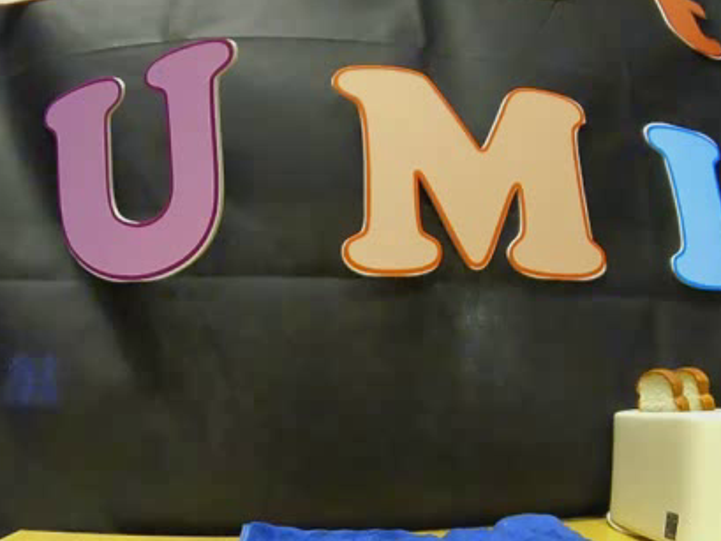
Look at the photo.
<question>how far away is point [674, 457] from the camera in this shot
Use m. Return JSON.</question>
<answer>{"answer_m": 0.485}</answer>
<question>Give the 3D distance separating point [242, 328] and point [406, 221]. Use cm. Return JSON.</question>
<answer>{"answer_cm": 23.0}</answer>
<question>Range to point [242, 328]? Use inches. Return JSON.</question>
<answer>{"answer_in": 24.4}</answer>
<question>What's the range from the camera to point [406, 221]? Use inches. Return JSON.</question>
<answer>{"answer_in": 25.1}</answer>
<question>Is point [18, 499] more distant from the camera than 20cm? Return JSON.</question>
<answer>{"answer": true}</answer>
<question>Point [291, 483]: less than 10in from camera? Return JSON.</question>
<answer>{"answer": false}</answer>
